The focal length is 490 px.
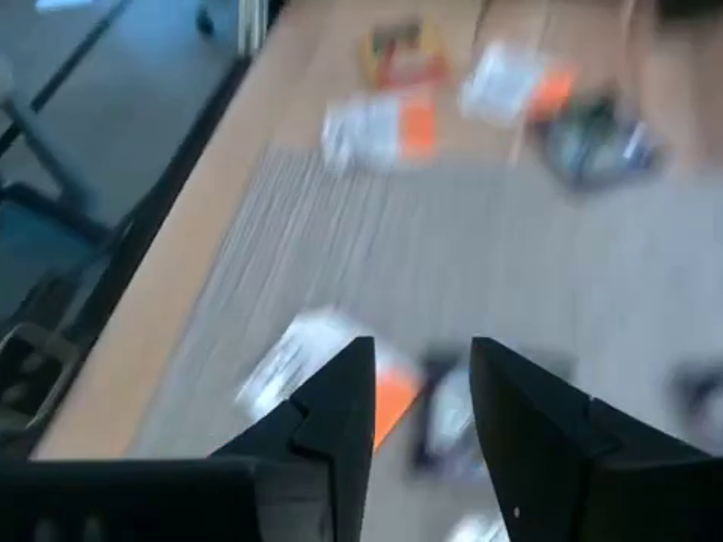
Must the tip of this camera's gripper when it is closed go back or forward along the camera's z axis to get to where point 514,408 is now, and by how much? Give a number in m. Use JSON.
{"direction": "back", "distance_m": 0.030}

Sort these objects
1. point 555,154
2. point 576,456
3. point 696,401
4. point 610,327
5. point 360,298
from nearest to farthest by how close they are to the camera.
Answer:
1. point 576,456
2. point 696,401
3. point 610,327
4. point 360,298
5. point 555,154

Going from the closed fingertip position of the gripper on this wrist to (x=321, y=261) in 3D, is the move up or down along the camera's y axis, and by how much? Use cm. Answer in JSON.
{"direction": "up", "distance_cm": 2.5}

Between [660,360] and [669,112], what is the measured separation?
18.1cm

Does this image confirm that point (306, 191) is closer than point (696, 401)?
No

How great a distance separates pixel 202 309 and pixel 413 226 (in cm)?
13.9

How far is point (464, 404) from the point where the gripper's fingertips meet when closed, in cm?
14.9

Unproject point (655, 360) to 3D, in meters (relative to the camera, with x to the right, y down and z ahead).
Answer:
(0.149, 0.045, 0.238)

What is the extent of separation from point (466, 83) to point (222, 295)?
9.19 inches

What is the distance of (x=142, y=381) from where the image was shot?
285 mm

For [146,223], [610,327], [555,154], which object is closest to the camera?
[610,327]

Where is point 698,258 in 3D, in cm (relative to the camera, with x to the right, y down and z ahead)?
(18.7, -0.7, 26.1)

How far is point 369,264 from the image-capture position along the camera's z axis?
29.7 cm

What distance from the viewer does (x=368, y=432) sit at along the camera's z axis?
0.089 metres

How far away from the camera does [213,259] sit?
321mm

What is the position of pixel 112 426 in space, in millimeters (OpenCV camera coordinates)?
(-137, 86, 274)

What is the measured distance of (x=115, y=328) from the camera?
307 mm

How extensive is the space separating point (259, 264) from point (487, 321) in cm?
14.4

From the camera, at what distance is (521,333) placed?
257 mm

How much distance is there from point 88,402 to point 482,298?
232 millimetres

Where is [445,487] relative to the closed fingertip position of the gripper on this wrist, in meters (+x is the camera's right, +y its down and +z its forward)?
(0.023, 0.083, 0.119)

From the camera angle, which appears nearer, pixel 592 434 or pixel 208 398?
pixel 592 434

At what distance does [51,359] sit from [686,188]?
389 millimetres

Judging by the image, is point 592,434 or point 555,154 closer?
point 592,434

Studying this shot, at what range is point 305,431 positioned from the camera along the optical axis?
0.064 m

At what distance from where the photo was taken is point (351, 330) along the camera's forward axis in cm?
27.6

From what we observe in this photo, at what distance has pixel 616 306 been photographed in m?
0.256
